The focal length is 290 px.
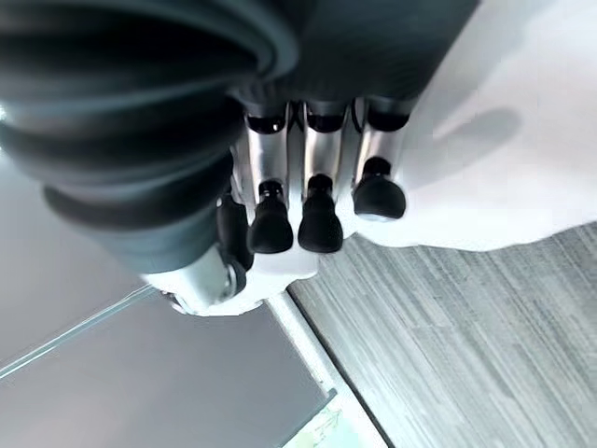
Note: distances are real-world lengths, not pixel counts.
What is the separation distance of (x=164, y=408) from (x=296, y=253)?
1.132m

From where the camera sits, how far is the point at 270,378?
123.1cm

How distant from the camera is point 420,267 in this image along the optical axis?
78.0 centimetres

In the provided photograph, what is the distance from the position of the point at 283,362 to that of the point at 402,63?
1328 mm

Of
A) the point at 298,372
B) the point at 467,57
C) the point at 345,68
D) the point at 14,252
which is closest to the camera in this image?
the point at 345,68

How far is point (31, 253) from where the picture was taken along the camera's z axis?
37.58 inches

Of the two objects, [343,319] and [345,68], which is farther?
[343,319]

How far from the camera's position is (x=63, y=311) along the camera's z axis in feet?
3.180

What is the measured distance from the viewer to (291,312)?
1.279m

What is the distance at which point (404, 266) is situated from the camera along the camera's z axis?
0.821 m

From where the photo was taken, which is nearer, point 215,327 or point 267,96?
point 267,96

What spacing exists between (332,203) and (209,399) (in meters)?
1.215

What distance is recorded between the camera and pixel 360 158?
10.4 centimetres

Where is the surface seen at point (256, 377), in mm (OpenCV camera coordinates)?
(-116, 569, 1206)

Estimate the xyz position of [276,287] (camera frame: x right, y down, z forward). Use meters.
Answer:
(-0.006, 0.036, 0.217)

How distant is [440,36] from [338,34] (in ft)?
0.077

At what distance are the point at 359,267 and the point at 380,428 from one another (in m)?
0.881

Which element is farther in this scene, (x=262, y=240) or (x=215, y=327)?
(x=215, y=327)

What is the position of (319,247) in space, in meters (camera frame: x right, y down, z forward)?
(0.013, 0.004, 0.108)

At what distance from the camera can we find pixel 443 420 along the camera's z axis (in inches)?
39.75

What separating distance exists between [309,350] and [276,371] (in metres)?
0.165

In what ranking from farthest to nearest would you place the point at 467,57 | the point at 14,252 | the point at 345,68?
the point at 14,252 > the point at 467,57 > the point at 345,68

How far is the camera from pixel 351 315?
3.777 ft
